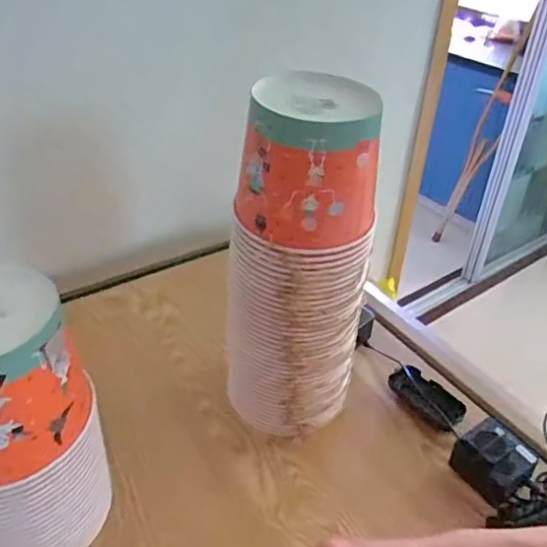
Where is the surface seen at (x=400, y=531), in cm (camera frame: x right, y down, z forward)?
(14.4, 29.0, 63.8)

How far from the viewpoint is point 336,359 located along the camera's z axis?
678 millimetres

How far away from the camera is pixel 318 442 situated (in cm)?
72.2

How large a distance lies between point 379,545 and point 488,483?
36.2 centimetres

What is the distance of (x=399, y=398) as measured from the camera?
2.567 ft

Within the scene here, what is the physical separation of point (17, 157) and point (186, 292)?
0.32 metres

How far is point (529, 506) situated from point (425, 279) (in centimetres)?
208.5

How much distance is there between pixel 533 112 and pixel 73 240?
1823 millimetres

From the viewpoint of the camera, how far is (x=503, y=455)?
0.67 meters

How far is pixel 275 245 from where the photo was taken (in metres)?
0.56

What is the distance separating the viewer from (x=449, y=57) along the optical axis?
236.1 centimetres

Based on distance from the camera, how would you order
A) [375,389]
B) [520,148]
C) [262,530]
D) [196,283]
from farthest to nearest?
[520,148] → [196,283] → [375,389] → [262,530]

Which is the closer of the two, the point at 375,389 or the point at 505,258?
the point at 375,389

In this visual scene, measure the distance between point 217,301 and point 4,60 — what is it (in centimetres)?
44.0

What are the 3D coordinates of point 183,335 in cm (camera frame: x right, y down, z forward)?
(-13.5, 9.3, 85.2)

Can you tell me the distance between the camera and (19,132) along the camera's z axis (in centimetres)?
76.7

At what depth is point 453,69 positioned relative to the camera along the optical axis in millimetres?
2288

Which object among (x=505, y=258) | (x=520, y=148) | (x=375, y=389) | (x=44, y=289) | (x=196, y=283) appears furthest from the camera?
(x=505, y=258)

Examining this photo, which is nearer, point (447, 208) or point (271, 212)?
point (271, 212)

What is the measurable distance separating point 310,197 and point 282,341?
0.19 metres

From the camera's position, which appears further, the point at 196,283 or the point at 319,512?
the point at 196,283

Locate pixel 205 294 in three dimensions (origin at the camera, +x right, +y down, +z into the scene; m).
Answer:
(-0.108, 0.032, 0.897)

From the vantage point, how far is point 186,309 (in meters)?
0.89
